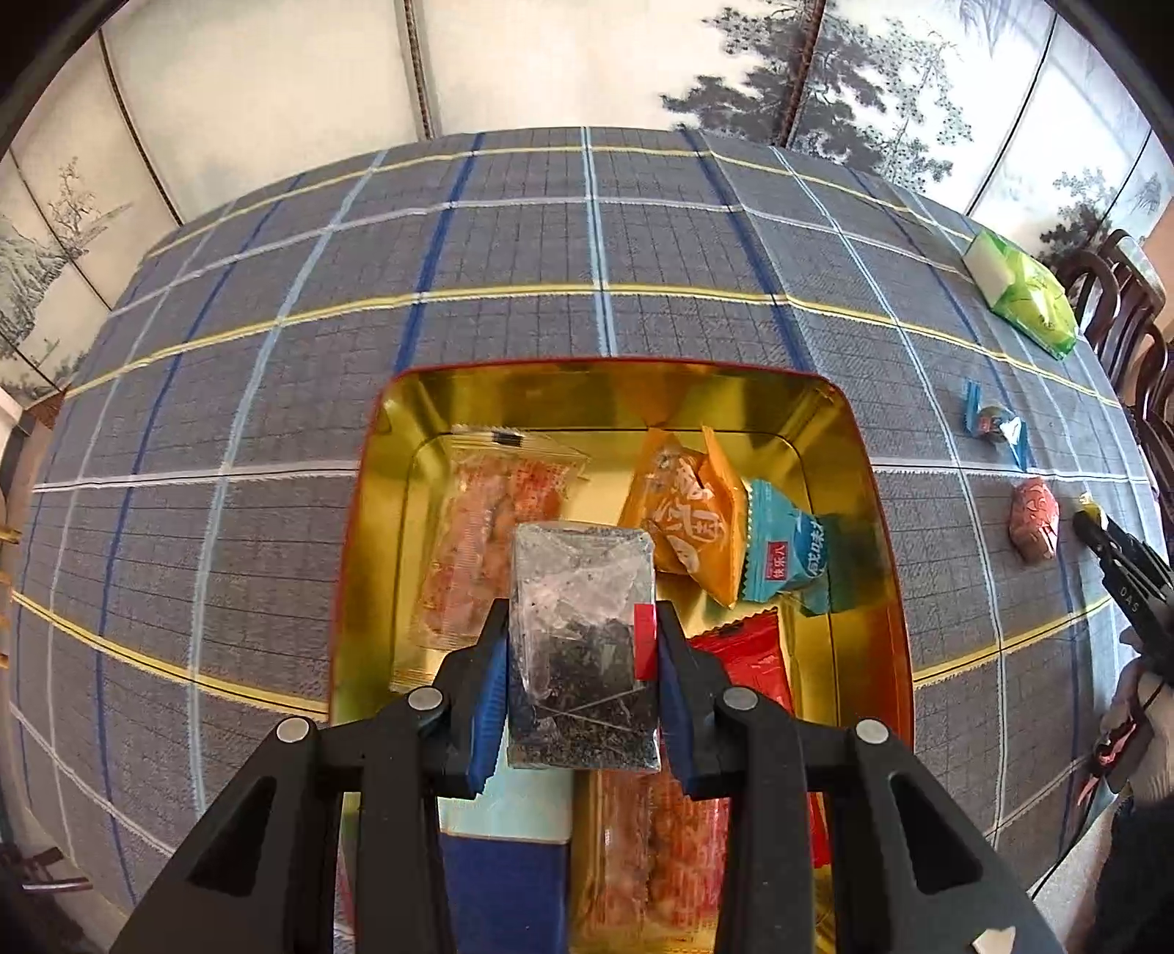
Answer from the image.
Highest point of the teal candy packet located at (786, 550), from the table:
35 mm
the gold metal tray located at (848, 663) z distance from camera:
148 mm
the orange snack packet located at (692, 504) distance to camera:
146 mm
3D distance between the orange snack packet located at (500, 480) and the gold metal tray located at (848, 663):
153 mm
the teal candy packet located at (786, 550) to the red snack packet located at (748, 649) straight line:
39 mm
